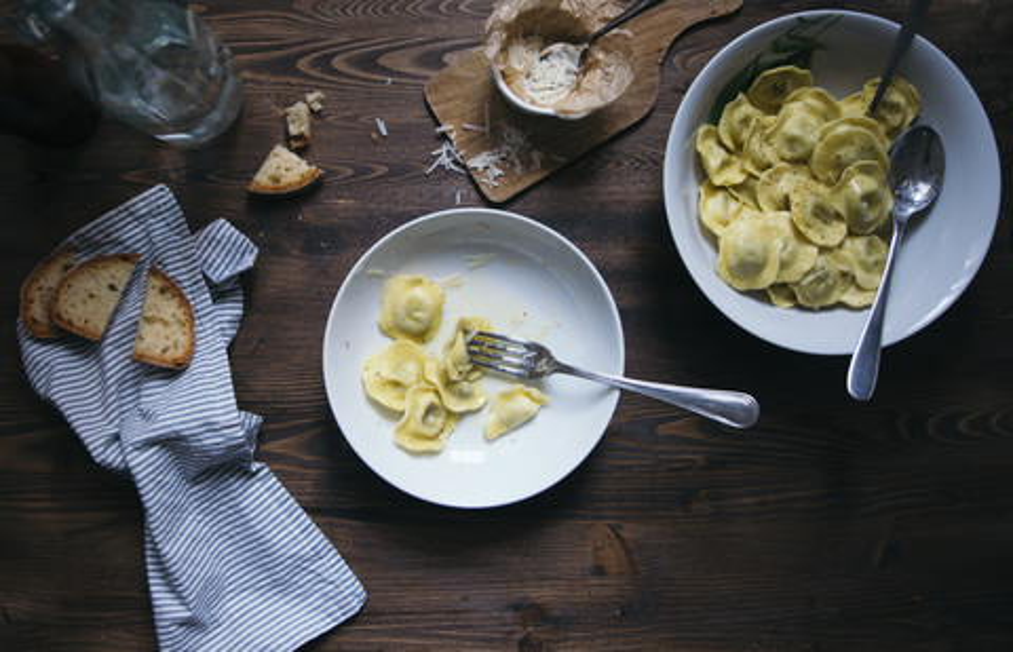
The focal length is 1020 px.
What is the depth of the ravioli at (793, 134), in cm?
73.5
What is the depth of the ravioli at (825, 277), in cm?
72.9
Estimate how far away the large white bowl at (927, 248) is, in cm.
72.0
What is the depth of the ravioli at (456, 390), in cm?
74.9
